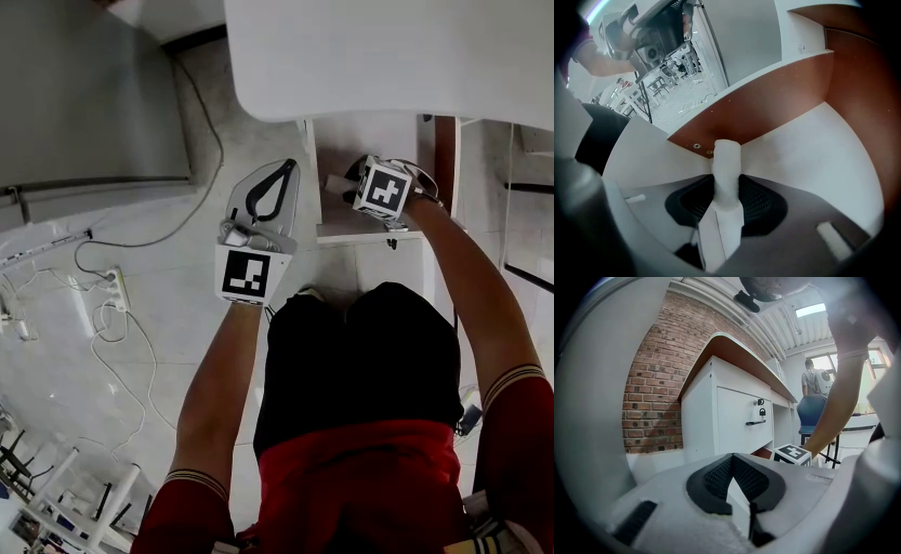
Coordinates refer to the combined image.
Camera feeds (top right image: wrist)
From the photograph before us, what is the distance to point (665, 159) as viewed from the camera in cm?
9.1

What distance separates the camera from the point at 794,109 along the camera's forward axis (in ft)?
0.343

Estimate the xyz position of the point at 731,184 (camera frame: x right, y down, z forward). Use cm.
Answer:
(0.5, 6.0, 9.3)

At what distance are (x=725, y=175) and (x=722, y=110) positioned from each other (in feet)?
0.254

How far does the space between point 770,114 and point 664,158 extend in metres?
0.156

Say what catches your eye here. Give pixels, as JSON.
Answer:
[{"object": "white floor", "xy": [808, 157]}]

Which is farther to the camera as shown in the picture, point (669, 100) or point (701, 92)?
point (669, 100)

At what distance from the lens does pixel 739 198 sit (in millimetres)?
92

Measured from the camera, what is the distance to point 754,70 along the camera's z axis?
1.205 feet

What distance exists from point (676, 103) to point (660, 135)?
1370mm

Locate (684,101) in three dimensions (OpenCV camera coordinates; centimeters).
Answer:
(-63.4, -52.5, 108.3)

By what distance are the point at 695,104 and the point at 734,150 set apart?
1.013m

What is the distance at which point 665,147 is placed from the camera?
3.78 inches

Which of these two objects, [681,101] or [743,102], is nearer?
[743,102]

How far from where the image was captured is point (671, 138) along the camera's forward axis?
0.345 feet

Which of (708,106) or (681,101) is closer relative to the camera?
(708,106)

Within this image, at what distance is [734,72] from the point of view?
359 millimetres

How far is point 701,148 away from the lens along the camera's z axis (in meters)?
0.138
